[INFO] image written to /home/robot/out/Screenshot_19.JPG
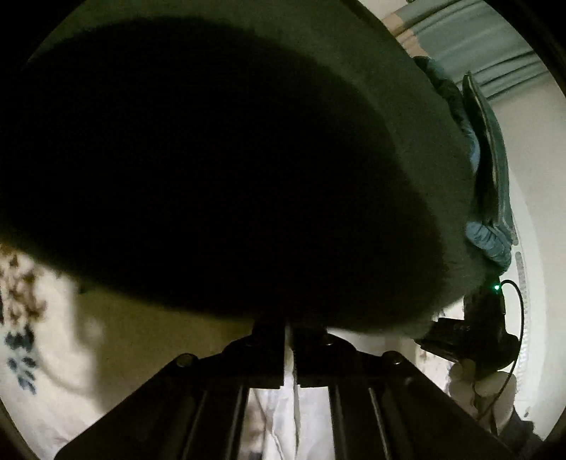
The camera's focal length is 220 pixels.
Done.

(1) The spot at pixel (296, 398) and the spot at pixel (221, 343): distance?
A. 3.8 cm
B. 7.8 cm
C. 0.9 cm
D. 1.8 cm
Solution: B
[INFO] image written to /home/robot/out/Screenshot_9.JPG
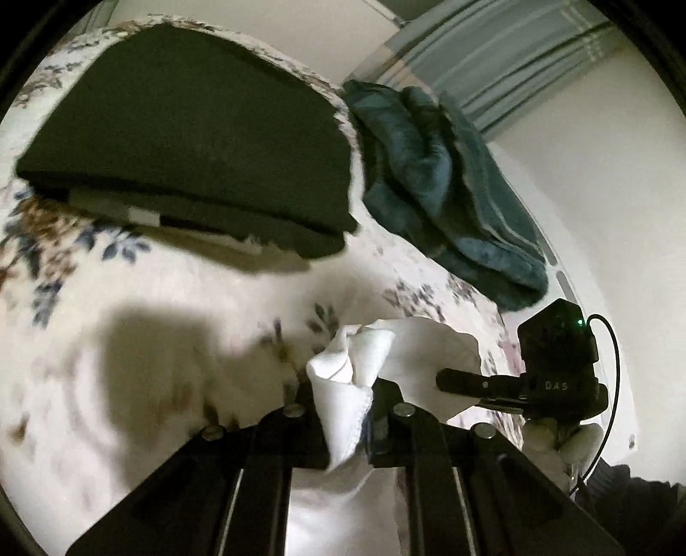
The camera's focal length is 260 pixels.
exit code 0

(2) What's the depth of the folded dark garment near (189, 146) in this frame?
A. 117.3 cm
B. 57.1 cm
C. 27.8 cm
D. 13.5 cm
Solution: D
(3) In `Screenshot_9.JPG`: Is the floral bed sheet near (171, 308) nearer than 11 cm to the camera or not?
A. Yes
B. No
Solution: B
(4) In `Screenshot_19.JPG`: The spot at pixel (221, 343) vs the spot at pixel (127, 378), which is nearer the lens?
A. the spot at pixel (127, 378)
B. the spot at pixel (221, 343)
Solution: A
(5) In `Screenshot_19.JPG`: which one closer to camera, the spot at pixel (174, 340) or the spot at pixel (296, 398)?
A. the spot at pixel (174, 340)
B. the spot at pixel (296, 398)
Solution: A
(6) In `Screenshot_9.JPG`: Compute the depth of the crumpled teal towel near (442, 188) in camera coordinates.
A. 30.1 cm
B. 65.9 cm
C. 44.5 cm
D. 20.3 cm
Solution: C
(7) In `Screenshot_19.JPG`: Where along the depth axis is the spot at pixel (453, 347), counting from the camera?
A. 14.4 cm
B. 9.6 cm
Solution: A
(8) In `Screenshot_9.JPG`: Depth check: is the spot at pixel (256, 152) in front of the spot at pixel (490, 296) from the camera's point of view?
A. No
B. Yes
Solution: B
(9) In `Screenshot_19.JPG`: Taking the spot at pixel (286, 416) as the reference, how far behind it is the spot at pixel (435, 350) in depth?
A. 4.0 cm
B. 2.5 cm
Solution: A
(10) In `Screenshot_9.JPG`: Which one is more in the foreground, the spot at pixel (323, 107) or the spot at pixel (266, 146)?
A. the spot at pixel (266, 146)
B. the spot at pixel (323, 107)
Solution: A
